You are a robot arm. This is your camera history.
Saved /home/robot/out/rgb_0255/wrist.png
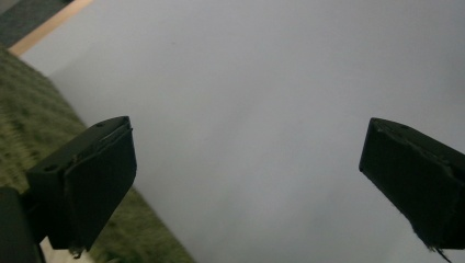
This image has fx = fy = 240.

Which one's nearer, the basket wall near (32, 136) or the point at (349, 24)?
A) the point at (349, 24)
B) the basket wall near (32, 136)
B

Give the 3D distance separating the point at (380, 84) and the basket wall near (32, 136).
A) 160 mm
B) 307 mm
B

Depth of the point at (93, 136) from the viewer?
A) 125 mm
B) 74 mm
B

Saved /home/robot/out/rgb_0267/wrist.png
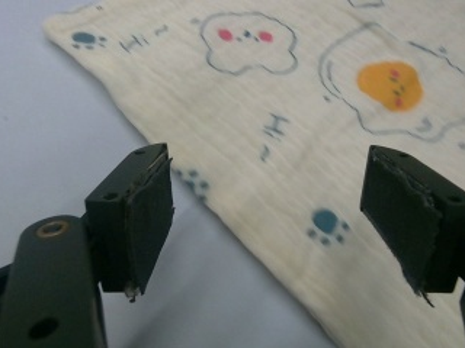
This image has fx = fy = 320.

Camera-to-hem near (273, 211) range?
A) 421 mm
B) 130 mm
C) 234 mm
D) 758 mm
B

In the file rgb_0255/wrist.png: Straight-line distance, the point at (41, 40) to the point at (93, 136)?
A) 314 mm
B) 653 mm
A

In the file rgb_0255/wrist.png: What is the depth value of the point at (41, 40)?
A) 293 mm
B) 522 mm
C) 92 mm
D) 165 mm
A

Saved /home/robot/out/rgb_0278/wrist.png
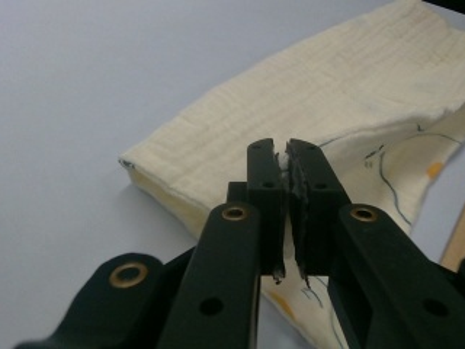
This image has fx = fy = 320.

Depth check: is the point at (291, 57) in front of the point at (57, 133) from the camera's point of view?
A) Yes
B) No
B

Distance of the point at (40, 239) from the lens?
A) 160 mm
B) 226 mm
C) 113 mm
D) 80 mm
A

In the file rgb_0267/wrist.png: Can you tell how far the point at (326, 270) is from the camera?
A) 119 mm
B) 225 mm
A

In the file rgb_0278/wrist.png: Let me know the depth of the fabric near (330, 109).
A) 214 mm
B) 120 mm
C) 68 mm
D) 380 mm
A

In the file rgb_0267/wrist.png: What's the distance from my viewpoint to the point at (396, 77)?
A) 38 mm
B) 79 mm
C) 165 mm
C

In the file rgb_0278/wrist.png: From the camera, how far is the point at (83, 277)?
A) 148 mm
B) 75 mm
A

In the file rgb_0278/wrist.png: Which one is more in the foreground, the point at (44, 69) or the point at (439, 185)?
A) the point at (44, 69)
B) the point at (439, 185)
B

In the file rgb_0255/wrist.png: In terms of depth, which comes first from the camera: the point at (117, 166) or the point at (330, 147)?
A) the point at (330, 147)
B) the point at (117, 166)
B

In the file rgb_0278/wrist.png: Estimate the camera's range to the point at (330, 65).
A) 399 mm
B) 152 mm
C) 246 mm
C

